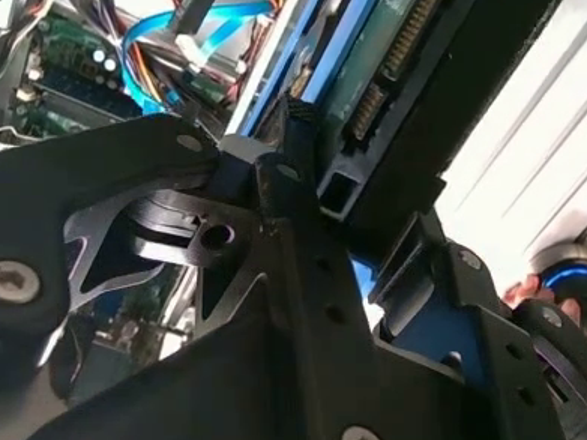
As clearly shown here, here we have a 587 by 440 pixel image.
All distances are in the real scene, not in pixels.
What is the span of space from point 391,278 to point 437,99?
38 mm

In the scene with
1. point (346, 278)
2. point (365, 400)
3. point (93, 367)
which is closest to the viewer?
point (365, 400)

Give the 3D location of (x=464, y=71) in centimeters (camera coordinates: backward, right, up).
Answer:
(-11.6, 3.4, 3.0)

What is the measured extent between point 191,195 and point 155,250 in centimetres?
1.2

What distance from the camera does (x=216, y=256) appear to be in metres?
0.108

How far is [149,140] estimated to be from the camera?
10.5cm

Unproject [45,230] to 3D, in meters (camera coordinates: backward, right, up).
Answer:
(-0.078, -0.032, -0.001)

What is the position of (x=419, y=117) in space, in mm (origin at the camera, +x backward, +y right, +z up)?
(-121, 26, 21)

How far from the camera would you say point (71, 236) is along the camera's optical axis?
85mm

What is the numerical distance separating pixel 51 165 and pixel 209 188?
3.2 cm

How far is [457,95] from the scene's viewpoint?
0.119m

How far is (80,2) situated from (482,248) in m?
0.385

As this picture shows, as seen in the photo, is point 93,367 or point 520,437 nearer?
point 520,437

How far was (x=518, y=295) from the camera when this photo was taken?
53.9cm

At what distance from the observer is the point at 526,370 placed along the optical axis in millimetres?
90

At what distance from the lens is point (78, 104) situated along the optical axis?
0.425 metres

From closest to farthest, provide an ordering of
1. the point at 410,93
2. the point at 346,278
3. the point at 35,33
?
the point at 346,278 → the point at 410,93 → the point at 35,33

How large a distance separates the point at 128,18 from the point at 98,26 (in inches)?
2.87

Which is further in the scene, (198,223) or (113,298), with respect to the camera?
(113,298)

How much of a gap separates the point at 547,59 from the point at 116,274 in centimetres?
41.9

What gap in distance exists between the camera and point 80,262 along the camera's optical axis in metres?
0.091

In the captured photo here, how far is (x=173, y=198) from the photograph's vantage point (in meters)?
0.106

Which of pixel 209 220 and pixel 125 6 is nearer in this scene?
pixel 209 220
